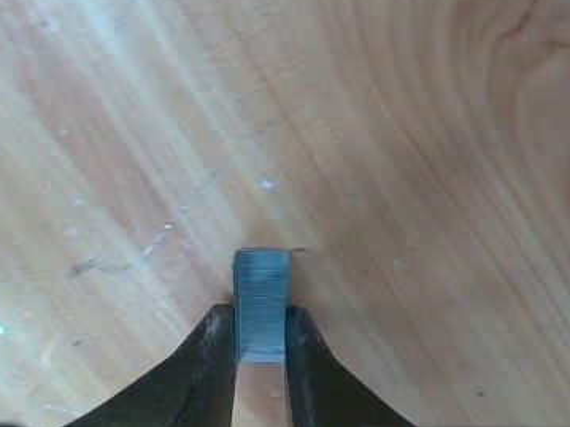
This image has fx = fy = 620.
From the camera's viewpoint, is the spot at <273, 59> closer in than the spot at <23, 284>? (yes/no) yes
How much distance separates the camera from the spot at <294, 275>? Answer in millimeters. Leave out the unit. 148
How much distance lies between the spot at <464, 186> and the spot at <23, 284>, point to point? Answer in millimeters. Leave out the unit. 110
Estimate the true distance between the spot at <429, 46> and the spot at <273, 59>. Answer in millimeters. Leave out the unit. 32
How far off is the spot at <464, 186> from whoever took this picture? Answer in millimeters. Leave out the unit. 136
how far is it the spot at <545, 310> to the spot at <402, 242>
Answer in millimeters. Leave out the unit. 39
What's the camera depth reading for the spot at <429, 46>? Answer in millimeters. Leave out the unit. 127
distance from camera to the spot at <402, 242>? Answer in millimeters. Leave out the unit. 142
